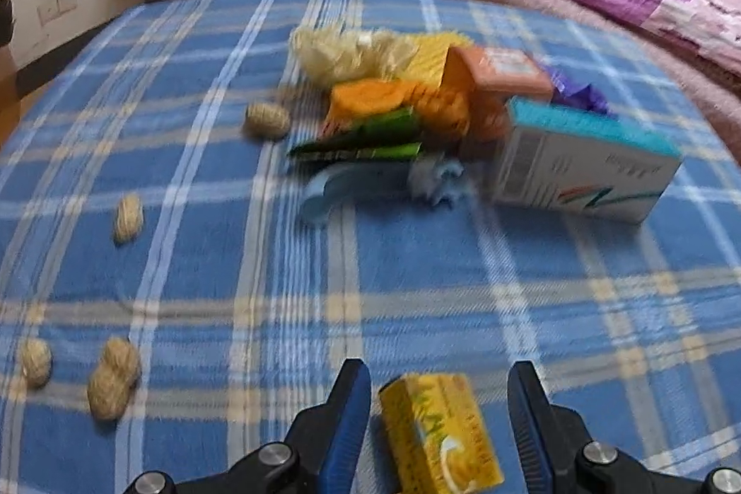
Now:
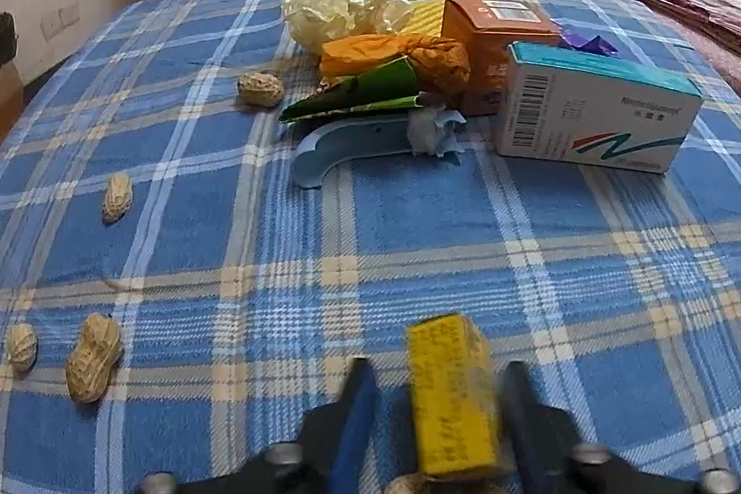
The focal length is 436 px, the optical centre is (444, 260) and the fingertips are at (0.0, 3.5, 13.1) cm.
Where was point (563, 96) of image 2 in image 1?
[553, 153]
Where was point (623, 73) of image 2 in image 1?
[609, 134]
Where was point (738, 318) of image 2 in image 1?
[699, 360]
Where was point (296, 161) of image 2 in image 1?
[305, 202]
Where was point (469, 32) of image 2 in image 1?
[470, 86]
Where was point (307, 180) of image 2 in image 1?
[314, 217]
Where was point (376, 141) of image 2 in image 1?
[378, 183]
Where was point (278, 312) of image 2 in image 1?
[289, 344]
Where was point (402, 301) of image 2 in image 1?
[400, 339]
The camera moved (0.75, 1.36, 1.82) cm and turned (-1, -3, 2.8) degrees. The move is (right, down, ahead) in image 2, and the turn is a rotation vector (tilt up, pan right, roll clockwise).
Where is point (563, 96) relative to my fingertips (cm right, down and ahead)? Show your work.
Match in image 1: (553, 153)
Lens distortion: too large to triangulate
Estimated depth ≈ 16.6 cm
Right of the camera ≈ 4.9 cm
Down from the camera ≈ -6.7 cm
From the fingertips = (right, down, depth) - fingertips = (4.9, -6.7, 16.6) - (0.0, 3.5, 13.1) = (4.9, -10.2, 3.5) cm
Between the fingers? no
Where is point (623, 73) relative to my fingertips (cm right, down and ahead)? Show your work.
Match in image 1: (609, 134)
Lens distortion: too large to triangulate
Estimated depth ≈ 16.0 cm
Right of the camera ≈ 7.5 cm
Down from the camera ≈ -7.8 cm
From the fingertips = (right, down, depth) - fingertips = (7.5, -7.8, 16.0) - (0.0, 3.5, 13.1) = (7.5, -11.3, 2.9) cm
Between the fingers? no
